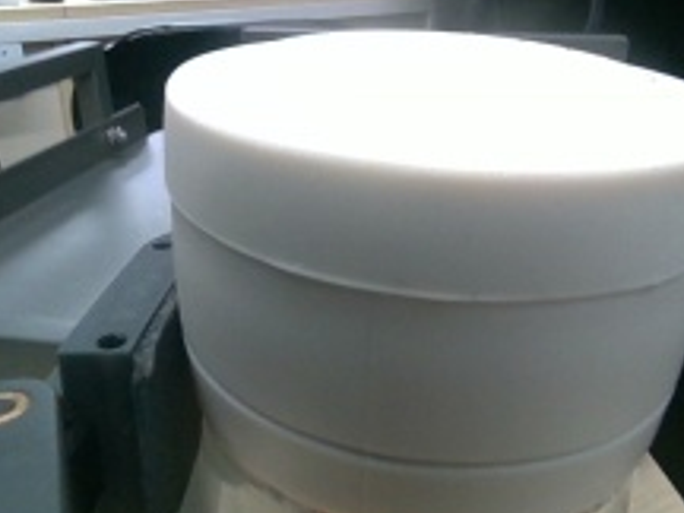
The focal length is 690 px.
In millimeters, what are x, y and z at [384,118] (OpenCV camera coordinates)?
(4, -12, 61)

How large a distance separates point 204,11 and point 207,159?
156.4 centimetres

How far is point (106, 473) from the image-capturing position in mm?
74

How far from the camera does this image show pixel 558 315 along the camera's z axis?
0.188 feet

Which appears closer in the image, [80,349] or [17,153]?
[80,349]

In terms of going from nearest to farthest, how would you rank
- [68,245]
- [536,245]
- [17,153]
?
1. [536,245]
2. [68,245]
3. [17,153]

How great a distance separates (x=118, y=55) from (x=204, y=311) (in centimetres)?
86.3

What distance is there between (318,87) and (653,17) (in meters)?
1.500

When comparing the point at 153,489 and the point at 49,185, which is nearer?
the point at 153,489

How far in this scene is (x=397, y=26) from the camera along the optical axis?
1.759m

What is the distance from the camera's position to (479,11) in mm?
1486

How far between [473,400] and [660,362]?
2.1 centimetres

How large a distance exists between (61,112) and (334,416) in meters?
1.483

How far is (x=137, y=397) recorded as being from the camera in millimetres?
71

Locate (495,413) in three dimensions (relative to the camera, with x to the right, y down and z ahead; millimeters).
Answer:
(14, 14, 61)

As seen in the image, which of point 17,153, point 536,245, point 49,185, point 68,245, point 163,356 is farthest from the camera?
point 17,153

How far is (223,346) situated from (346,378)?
1.4 centimetres

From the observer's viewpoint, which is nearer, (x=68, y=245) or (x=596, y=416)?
(x=596, y=416)

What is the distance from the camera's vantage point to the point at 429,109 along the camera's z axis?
2.50 inches

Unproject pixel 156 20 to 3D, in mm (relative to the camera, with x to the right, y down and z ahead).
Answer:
(-395, -504, 1443)

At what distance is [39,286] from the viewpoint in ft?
0.716

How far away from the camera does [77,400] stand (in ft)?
0.235

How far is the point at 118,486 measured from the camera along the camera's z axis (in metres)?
0.074
